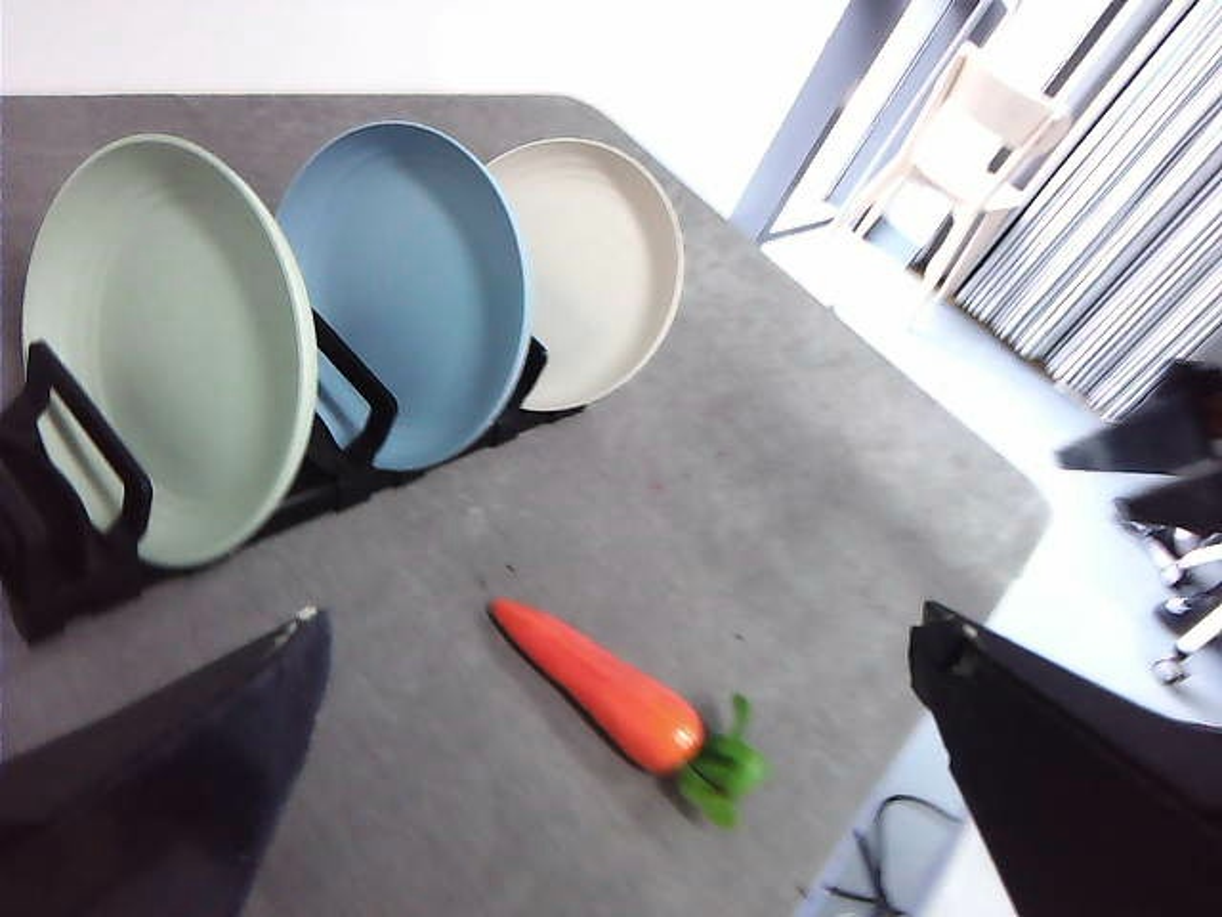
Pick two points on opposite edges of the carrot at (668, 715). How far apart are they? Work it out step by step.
Real size ≈ 17.6 cm
Opposite edges: (512, 600), (759, 782)
Size in pixels = √((759 − 512)² + (782 − 600)²) = 307 px
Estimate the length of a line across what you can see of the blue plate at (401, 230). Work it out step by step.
Real size ≈ 20.3 cm
Opposite edges: (360, 129), (481, 434)
Size in pixels = √((481 − 360)² + (434 − 129)²) = 328 px
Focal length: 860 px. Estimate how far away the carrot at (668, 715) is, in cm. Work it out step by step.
Distance from the camera = focal length × real size / size in pixels = 860 × 17.6 / 307 = 49.3 cm
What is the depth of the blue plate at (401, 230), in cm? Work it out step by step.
Distance from the camera = focal length × real size / size in pixels = 860 × 20.3 / 328 = 53.2 cm
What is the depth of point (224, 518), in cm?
42.1
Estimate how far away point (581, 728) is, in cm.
50.0
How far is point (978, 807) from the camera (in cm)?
11.5
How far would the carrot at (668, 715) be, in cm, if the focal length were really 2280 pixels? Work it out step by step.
Distance from the camera = focal length × real size / size in pixels = 2280 × 17.6 / 307 = 130.7 cm
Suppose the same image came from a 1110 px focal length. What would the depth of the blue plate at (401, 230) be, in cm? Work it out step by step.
Distance from the camera = focal length × real size / size in pixels = 1110 × 20.3 / 328 = 68.7 cm
